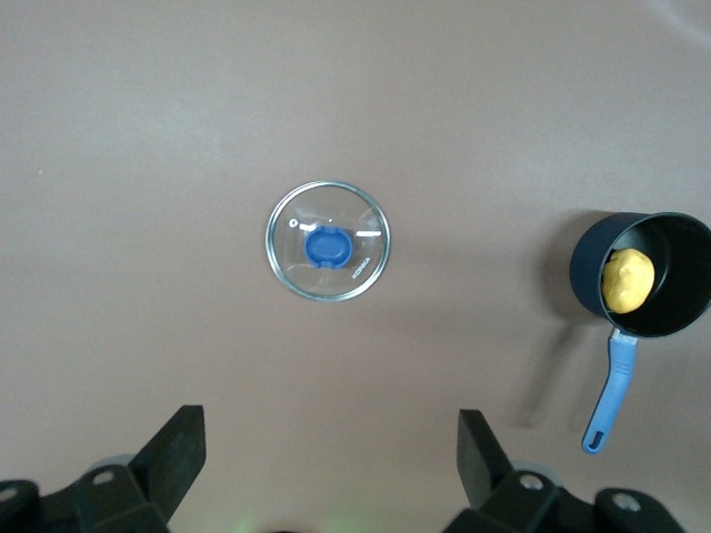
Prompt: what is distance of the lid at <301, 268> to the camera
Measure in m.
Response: About 0.613 meters.

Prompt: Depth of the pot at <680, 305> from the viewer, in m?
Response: Its depth is about 0.596 meters.

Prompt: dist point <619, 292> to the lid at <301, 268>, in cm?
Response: About 44.9 centimeters apart.

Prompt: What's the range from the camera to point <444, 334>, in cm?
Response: I'd say 64.5 centimeters.

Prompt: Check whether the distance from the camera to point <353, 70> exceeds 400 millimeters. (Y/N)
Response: Y

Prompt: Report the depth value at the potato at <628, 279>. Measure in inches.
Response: I'd say 23.4 inches.

